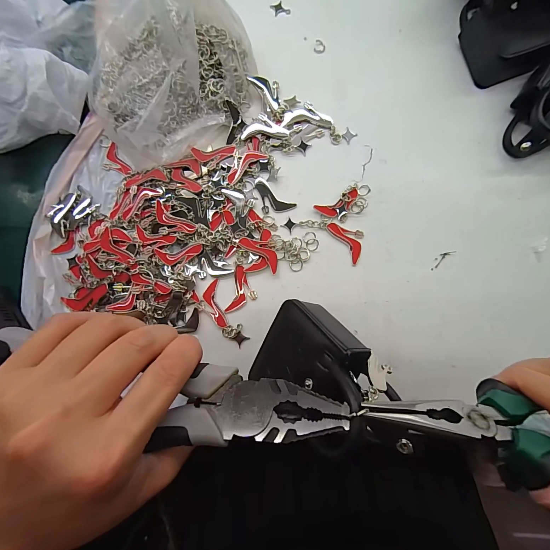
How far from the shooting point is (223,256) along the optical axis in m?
0.275

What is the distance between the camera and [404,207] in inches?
10.89

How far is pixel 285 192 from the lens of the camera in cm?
28.1

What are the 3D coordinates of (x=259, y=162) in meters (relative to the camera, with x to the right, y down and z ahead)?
(-0.016, -0.114, 0.282)

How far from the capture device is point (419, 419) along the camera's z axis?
5.36 inches

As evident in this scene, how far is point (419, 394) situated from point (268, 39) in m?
0.391

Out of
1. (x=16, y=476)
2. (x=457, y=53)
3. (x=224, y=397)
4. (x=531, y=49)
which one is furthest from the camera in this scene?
(x=457, y=53)

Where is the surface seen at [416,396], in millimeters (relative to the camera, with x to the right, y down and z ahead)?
(127, 109, 249)

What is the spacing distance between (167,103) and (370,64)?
219mm

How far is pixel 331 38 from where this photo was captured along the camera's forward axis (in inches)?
11.98

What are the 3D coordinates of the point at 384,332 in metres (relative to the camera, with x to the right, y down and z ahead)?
(0.103, 0.055, 0.262)

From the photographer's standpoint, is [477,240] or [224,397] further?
[477,240]

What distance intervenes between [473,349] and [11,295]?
0.442 meters

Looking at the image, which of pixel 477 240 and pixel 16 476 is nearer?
pixel 16 476

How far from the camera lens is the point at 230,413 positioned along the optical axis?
140 mm

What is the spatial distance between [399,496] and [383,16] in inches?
19.60

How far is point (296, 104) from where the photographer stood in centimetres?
29.1

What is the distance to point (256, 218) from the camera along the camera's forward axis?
277 mm

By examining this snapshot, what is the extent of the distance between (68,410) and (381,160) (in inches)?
12.18

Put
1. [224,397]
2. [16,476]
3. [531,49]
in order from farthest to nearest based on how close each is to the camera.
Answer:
[531,49]
[224,397]
[16,476]

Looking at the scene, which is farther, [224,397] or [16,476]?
[224,397]

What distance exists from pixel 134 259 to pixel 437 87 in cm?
35.8

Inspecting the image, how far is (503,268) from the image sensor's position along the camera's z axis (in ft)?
0.870
